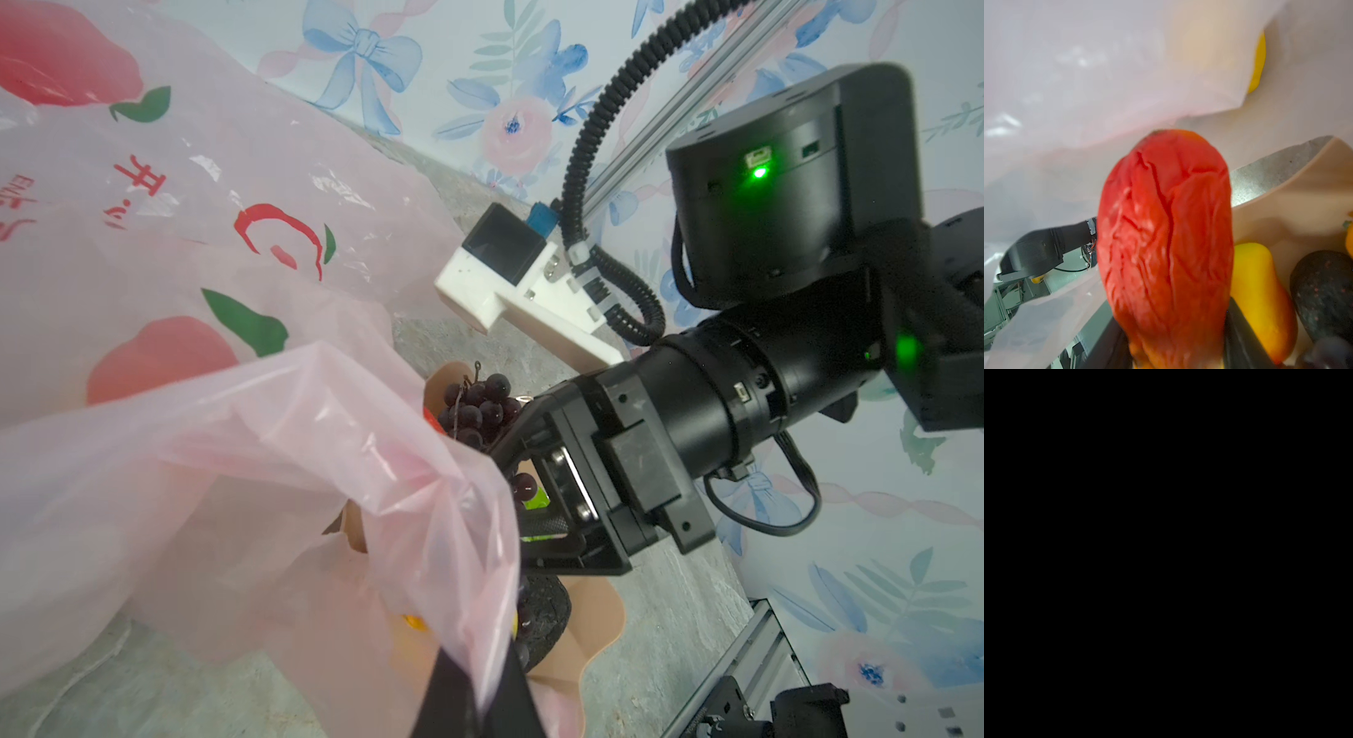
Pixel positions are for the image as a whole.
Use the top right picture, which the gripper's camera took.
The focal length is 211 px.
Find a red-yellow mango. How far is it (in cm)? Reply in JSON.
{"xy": [1166, 234], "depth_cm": 6.3}
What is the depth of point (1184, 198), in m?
0.064
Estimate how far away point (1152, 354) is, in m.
0.071
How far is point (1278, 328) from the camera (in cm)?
12.0
